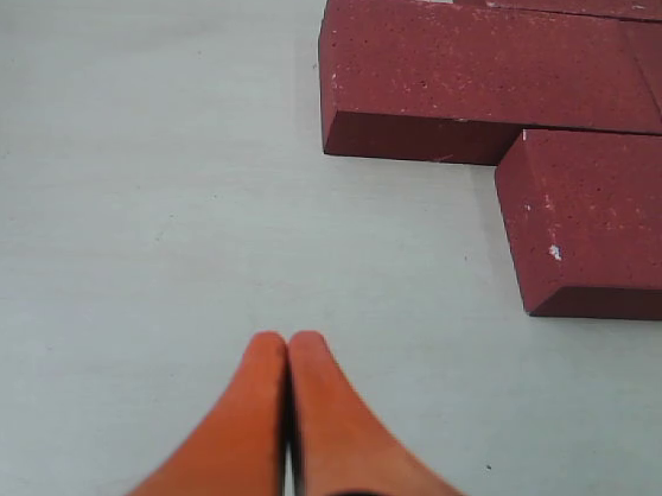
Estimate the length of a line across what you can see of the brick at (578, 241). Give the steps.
True span ~ 12.4 cm
Opposite edges: (578, 133), (578, 316)
Span in pixels = 316 - 133 = 183 px
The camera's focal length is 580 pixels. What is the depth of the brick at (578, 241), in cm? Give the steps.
Distance = focal length * true span / span in pixels = 580 * 12.4 / 183 = 39.3 cm
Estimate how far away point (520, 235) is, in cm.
39.5
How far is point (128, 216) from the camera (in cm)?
38.8
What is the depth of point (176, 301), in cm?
36.1
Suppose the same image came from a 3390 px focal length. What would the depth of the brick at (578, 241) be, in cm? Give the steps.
Distance = focal length * true span / span in pixels = 3390 * 12.4 / 183 = 229.7 cm
